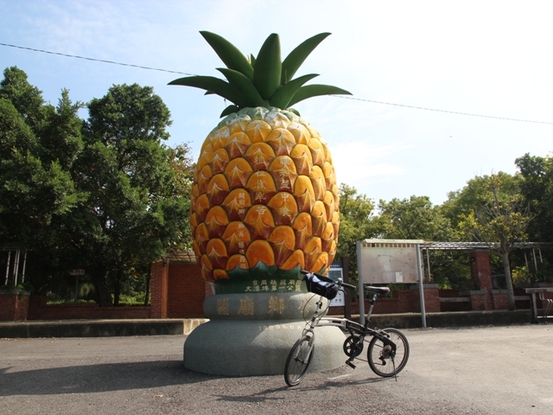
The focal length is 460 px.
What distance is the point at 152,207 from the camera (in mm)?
16429

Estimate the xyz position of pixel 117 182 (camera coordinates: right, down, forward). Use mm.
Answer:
(-5433, -843, 15810)

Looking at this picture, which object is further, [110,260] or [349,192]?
[349,192]

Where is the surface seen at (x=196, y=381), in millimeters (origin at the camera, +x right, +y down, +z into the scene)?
(-981, 2138, 5666)

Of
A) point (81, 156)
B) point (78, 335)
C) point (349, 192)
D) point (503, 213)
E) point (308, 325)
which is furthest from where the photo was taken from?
point (349, 192)

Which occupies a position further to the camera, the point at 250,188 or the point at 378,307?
the point at 378,307

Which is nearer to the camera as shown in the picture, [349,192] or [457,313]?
[457,313]

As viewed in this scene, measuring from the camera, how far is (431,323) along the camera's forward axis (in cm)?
1450

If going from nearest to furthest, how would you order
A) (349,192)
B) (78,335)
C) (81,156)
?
(78,335)
(81,156)
(349,192)

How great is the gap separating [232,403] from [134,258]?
52.2 ft

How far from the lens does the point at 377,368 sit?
226 inches

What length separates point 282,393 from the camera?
16.3 ft

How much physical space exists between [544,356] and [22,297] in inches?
611

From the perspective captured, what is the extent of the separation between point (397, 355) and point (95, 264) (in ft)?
51.1

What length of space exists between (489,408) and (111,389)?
3.99 m

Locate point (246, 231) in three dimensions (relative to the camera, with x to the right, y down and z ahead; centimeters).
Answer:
(-41, 33, 634)

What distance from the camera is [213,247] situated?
21.5 feet

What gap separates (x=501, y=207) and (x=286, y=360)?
15647 millimetres

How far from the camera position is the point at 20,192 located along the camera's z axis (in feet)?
46.2

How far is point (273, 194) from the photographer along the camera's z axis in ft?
20.8

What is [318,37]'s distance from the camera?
288 inches

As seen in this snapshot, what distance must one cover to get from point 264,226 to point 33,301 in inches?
556

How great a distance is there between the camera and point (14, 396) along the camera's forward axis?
198 inches
